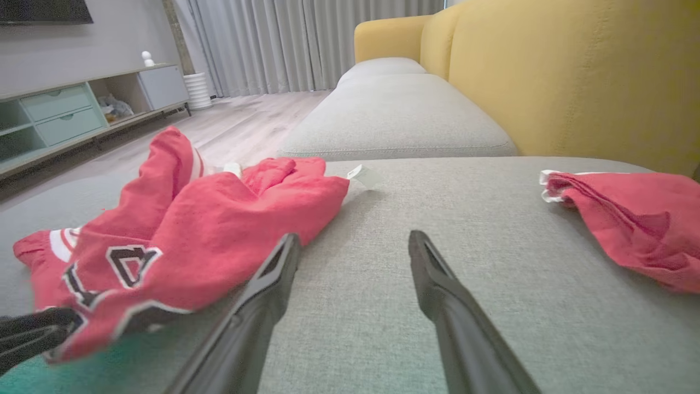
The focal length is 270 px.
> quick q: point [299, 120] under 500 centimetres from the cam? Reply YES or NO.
YES.
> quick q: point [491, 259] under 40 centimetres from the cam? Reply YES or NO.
YES.
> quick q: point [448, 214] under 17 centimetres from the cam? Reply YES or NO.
NO.
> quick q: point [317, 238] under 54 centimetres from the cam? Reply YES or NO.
YES.
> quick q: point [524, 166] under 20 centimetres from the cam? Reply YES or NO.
NO.
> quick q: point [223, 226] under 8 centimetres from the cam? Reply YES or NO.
NO.
